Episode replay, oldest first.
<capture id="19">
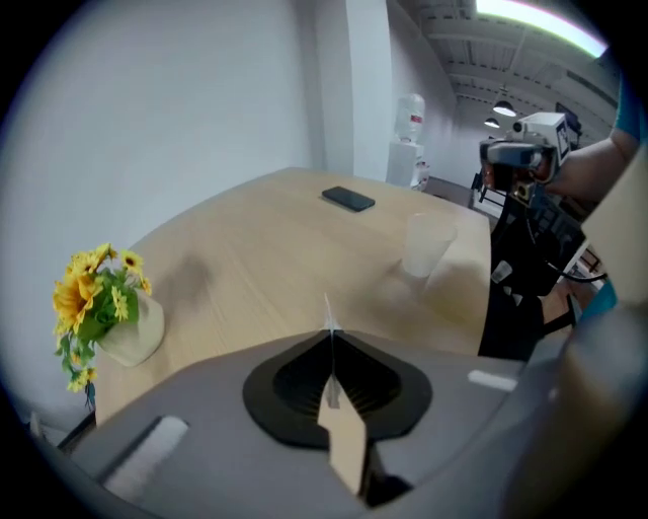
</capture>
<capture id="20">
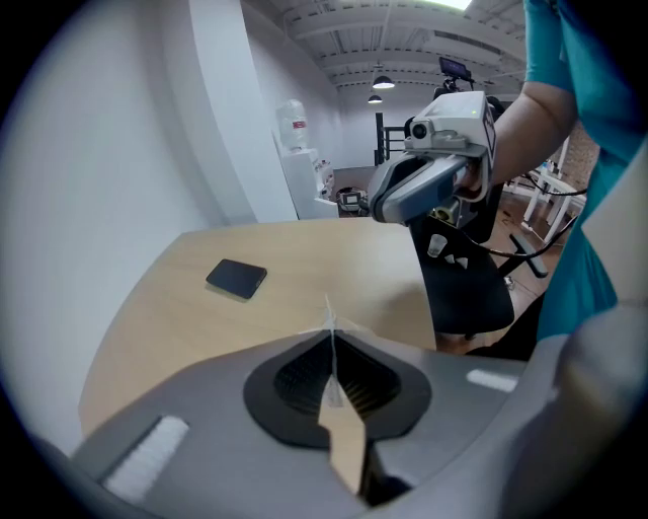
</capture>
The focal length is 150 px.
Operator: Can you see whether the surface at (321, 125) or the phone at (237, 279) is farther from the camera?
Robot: surface at (321, 125)
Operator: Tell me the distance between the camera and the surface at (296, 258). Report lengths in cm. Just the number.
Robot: 32.2
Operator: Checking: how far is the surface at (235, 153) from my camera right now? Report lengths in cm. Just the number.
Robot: 64.4
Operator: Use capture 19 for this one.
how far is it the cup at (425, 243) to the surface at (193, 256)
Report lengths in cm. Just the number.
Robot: 44.4
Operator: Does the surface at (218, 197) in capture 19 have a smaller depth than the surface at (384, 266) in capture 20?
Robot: no
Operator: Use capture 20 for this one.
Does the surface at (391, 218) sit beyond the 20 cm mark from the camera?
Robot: no
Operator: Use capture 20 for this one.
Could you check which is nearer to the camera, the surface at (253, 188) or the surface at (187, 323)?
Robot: surface at (187, 323)
